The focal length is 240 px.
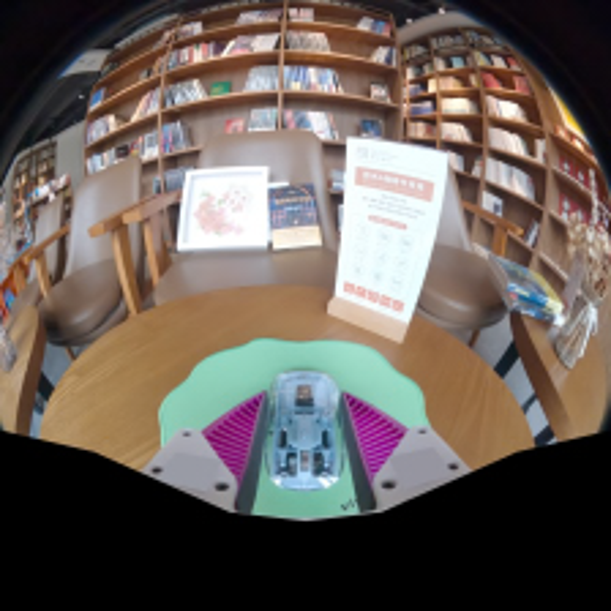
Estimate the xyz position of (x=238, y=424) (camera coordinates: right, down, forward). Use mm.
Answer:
(-35, 63, 111)

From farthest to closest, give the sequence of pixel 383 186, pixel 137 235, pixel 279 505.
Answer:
pixel 137 235
pixel 383 186
pixel 279 505

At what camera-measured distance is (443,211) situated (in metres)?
0.844

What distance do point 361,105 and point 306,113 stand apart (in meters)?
0.495

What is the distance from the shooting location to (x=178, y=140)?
1.206 m

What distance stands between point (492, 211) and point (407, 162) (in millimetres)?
2317

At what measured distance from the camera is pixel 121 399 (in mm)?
181

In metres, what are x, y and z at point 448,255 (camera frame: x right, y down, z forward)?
(0.548, -0.190, 0.784)

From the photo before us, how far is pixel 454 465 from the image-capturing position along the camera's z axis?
0.063 meters

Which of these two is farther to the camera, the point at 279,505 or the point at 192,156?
the point at 192,156

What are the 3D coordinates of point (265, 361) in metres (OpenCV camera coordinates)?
(-0.042, 0.060, 0.244)

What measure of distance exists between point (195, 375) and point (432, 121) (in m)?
3.577

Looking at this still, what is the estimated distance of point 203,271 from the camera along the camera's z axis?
596mm

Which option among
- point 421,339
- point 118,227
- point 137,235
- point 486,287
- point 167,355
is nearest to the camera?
point 167,355

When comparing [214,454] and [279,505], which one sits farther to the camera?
[279,505]

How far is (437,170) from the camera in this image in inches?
6.59

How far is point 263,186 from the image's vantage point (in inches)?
27.59

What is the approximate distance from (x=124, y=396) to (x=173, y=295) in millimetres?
359

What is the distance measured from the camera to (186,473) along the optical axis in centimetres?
6.4

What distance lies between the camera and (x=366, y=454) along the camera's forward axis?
8.6cm

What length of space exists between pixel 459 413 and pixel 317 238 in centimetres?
63.8

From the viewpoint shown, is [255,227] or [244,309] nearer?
[244,309]

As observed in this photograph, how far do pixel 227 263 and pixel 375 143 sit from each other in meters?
0.532
